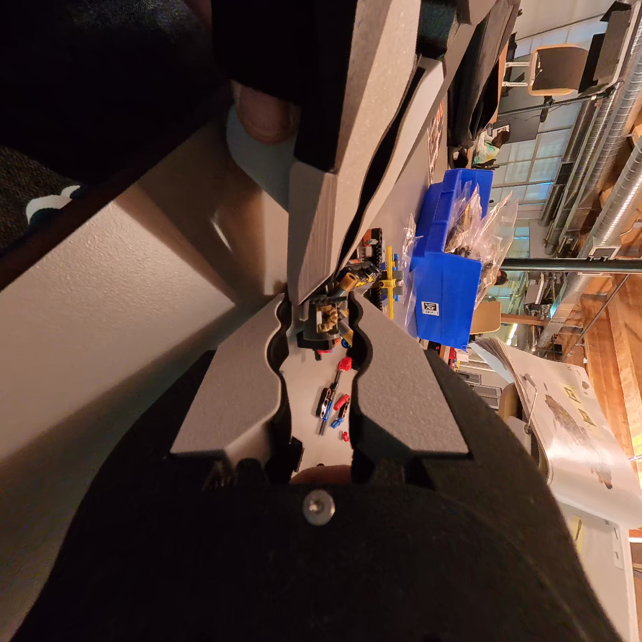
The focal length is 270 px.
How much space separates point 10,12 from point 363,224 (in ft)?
0.488

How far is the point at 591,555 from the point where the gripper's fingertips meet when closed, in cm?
49.2

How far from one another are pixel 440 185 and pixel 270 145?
19.08 inches

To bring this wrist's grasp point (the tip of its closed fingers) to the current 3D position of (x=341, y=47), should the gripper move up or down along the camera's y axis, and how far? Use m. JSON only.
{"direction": "up", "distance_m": 0.043}

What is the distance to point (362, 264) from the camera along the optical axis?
18.7 centimetres

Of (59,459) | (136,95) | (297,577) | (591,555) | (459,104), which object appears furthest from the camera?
(459,104)

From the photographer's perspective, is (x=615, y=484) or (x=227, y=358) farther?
(x=615, y=484)

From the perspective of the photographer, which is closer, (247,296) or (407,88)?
(407,88)

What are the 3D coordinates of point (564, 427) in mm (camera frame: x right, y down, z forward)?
(327, 144, 362)

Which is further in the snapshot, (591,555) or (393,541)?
(591,555)

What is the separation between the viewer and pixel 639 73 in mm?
4310

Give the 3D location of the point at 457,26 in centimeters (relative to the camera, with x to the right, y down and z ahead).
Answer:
(4.5, -9.8, 9.0)

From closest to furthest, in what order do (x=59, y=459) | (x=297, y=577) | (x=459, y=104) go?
1. (x=297, y=577)
2. (x=59, y=459)
3. (x=459, y=104)

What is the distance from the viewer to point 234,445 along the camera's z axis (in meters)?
0.063

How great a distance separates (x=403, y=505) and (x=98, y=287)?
0.094m

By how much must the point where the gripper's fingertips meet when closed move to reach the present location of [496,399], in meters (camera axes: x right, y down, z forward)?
(0.977, 0.451, 1.346)

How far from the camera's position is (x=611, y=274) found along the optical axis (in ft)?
16.307

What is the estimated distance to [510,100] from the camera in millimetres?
3765

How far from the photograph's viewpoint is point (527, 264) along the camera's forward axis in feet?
3.326

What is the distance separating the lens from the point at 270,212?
0.445 ft

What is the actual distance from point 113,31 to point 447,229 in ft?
1.356

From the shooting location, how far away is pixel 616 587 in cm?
33.6

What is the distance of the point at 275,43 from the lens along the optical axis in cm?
6.8

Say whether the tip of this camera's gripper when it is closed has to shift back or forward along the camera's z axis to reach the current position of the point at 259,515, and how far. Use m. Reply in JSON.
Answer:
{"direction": "back", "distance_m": 0.104}

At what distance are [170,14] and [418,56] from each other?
0.117m

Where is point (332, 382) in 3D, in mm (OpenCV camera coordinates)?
(10, 52, 228)

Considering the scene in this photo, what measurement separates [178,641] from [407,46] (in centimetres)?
12.6
